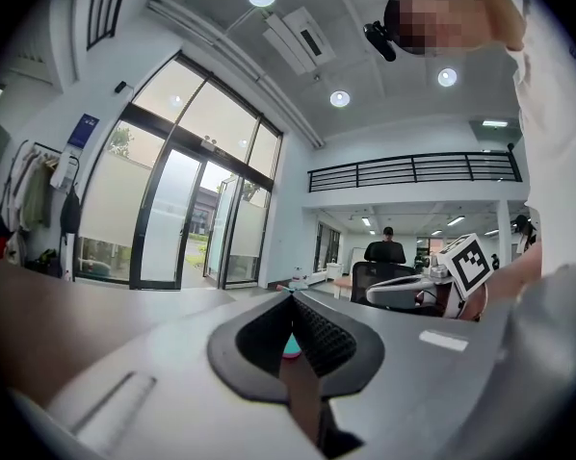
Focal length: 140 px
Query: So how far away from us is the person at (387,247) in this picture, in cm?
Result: 105.6 centimetres
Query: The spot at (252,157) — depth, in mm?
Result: 3208 millimetres
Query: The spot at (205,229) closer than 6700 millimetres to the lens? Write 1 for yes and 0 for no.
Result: 1
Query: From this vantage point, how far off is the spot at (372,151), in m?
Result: 3.454 metres
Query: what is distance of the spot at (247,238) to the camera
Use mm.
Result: 3162 millimetres
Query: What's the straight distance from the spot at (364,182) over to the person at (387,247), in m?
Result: 3.110 metres
